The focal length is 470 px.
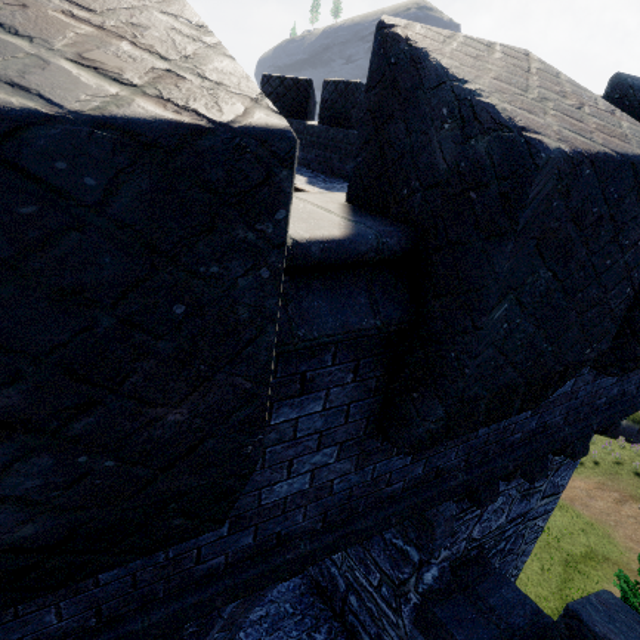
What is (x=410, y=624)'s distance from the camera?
627 cm

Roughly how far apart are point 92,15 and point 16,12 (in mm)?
216

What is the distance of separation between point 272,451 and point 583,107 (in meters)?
2.50

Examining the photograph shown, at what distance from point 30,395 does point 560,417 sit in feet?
16.1

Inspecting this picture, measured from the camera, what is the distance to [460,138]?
2.34 meters

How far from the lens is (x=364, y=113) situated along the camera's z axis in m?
2.82

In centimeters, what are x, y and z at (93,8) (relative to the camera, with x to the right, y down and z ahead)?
(-68, -93, 138)

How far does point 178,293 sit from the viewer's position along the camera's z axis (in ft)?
4.17

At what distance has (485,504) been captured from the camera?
564 cm

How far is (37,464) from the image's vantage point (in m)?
1.22

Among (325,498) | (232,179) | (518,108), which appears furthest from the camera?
(325,498)

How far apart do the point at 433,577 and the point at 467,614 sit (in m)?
0.65

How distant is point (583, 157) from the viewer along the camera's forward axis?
2153 mm

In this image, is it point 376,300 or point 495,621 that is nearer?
point 376,300

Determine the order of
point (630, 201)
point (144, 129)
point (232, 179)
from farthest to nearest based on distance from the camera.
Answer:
point (630, 201) > point (232, 179) > point (144, 129)

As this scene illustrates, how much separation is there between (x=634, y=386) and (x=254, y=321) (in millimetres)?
5714

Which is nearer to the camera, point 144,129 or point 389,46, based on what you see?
point 144,129

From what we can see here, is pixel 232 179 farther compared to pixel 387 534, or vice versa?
pixel 387 534

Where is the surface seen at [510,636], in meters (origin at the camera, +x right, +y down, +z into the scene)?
(2.25, 3.80, 5.81)

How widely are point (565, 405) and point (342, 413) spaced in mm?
2979

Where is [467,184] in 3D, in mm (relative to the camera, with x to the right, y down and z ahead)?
(675, -631, 2338)

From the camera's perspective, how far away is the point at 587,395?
5.02m

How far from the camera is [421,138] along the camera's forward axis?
251cm
